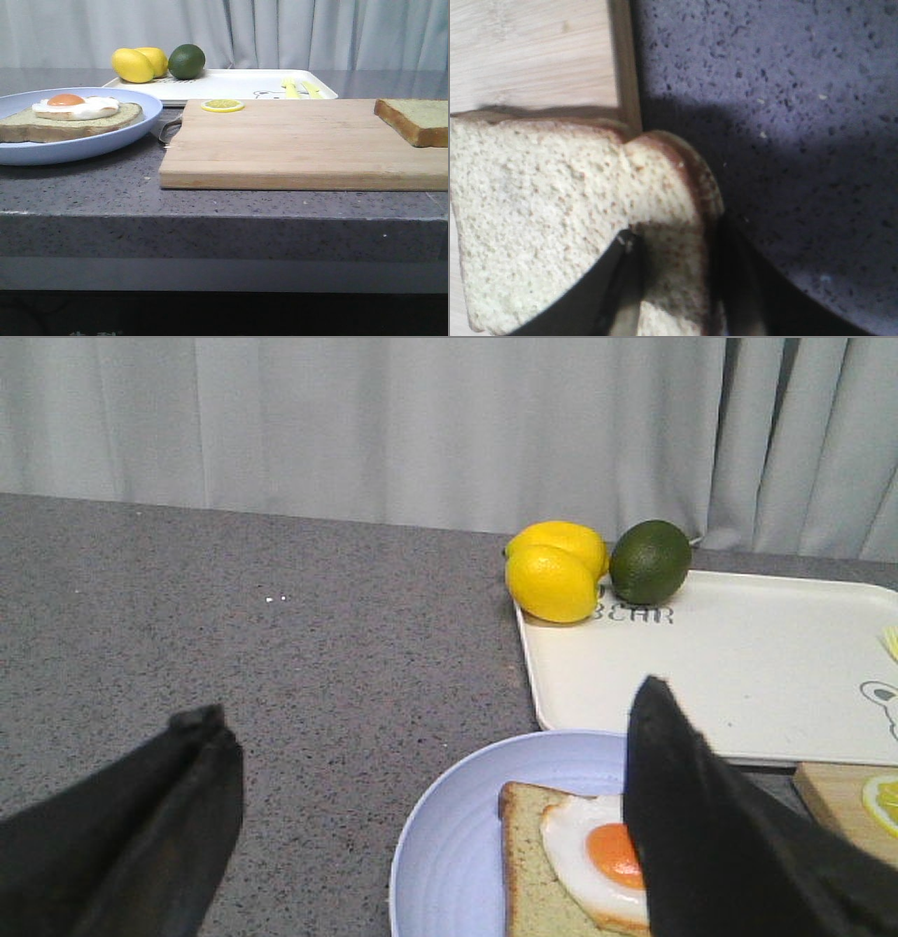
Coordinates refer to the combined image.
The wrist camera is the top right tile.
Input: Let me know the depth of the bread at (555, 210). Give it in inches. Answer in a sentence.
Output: In camera coordinates, the bread at (555, 210) has a depth of 5.0 inches.
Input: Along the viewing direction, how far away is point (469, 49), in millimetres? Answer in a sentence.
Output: The camera is separated from point (469, 49) by 180 millimetres.
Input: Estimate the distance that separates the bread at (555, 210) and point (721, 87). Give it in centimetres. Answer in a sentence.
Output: The direct distance between the bread at (555, 210) and point (721, 87) works out to 8.0 centimetres.
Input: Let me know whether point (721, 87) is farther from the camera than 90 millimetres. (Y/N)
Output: Y
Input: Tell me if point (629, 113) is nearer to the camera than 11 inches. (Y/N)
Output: Y
